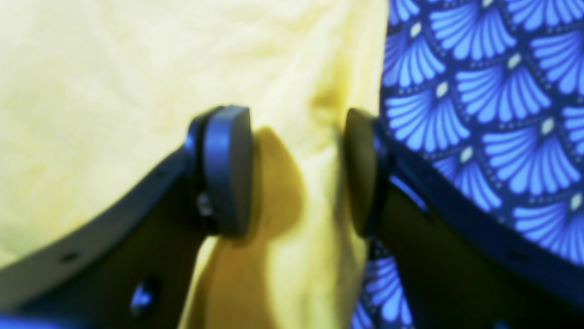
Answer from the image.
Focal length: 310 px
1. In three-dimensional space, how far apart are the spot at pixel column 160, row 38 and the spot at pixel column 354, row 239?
12.3 centimetres
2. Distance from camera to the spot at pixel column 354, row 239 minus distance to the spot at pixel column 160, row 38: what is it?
-3.5 centimetres
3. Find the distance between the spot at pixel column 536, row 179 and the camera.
11.4 centimetres
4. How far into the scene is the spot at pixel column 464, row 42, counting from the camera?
12.4 centimetres
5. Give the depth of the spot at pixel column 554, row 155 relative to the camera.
11.4 centimetres
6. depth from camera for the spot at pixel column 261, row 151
11.1 centimetres
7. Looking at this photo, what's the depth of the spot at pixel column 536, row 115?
11.6 centimetres
